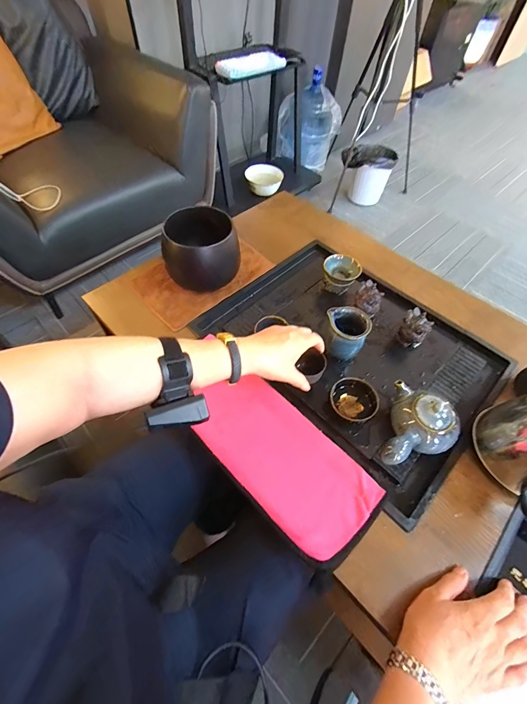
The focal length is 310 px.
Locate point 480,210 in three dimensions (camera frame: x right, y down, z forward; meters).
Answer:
(1.252, -0.815, 1.799)

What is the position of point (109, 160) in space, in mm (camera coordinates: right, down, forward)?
(-662, -822, 1338)

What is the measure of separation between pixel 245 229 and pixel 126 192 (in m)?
0.626

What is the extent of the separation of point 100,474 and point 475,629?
0.525 metres

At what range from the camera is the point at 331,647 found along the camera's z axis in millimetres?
740

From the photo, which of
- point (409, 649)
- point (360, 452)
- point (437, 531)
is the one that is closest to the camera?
point (409, 649)

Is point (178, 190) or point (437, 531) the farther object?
point (178, 190)

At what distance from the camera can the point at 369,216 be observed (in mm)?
1724

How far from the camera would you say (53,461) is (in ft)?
1.739

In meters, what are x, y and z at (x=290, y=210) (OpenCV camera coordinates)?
(0.072, -0.369, 0.815)

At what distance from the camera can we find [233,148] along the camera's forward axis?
6.374 ft

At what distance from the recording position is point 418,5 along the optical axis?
1.335 meters

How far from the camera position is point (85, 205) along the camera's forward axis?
106.6 cm

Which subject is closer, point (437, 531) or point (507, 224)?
point (437, 531)

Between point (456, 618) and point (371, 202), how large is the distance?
1.898 meters

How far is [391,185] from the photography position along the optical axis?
188.9cm

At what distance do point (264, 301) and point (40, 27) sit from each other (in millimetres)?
1431

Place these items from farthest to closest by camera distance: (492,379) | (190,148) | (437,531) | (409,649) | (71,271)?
(190,148)
(71,271)
(492,379)
(437,531)
(409,649)

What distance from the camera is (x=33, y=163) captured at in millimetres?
1207

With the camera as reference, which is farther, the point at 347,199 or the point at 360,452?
the point at 347,199

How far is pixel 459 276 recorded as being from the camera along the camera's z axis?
1496 mm

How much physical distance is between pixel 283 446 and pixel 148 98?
1555mm

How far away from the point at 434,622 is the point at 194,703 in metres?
0.260
